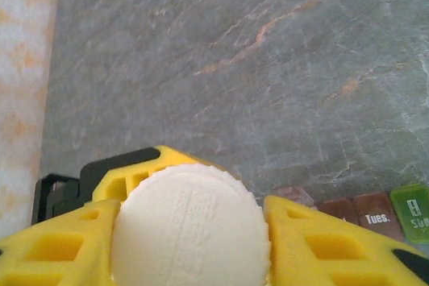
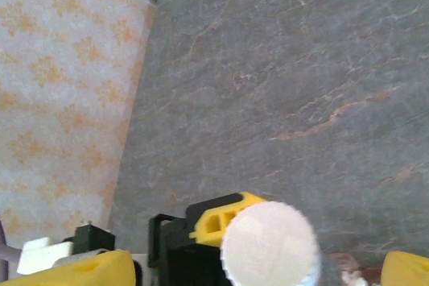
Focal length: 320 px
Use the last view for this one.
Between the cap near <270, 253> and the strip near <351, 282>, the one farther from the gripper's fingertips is the strip.
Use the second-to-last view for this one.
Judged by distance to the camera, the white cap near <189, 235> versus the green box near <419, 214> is closer.
